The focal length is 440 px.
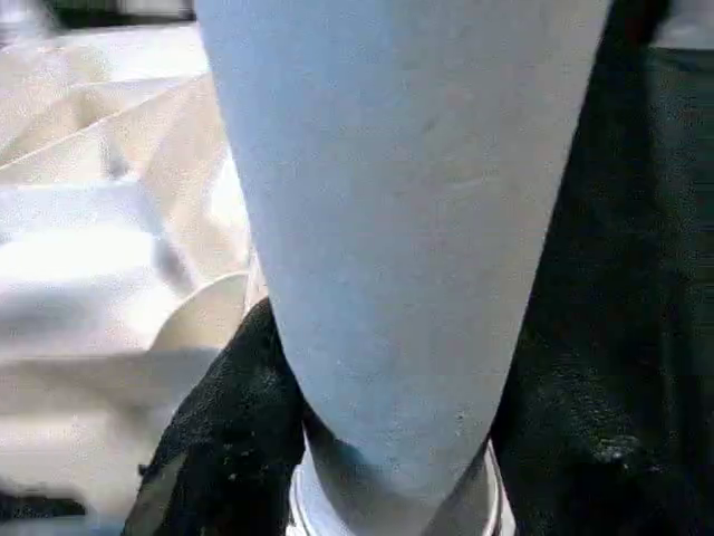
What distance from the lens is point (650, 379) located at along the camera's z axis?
0.768 ft

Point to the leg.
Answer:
[402, 223]

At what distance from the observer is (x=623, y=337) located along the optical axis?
0.255 meters
